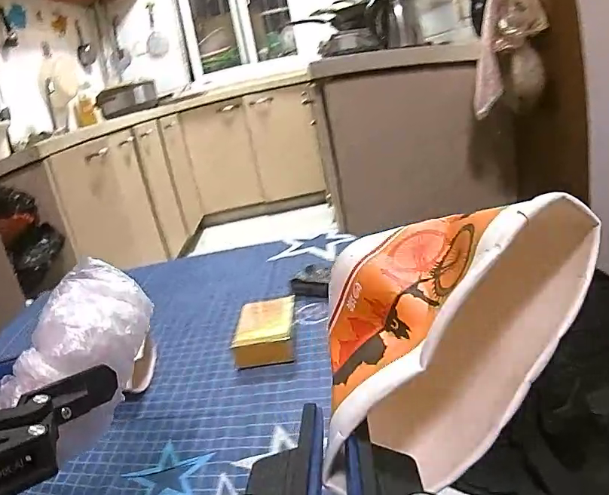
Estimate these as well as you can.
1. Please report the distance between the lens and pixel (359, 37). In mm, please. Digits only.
1562
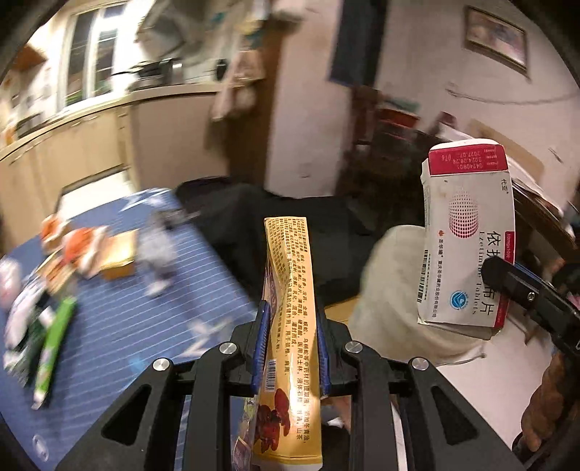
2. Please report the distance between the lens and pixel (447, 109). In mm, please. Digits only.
1190
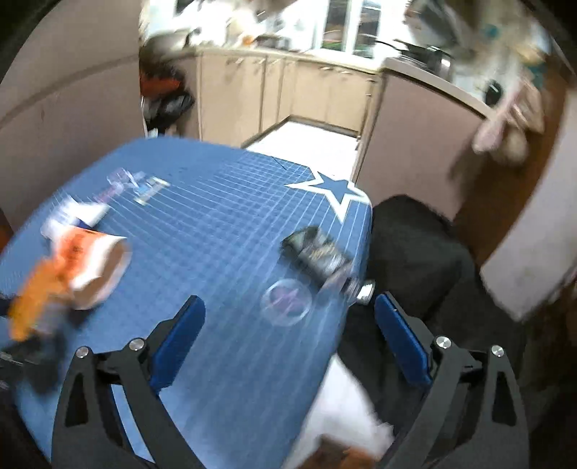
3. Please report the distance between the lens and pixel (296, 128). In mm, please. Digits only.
2079
